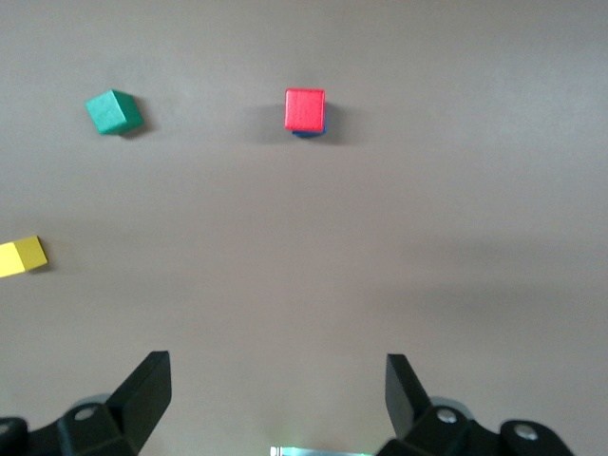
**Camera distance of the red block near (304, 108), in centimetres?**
45.7cm

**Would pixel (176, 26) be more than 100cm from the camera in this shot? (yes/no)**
No

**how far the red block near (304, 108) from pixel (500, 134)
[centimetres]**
30.4cm

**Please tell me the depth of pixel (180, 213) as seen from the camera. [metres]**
0.599m

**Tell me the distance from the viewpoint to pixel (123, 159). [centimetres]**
58.6cm

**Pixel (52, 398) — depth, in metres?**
0.688m

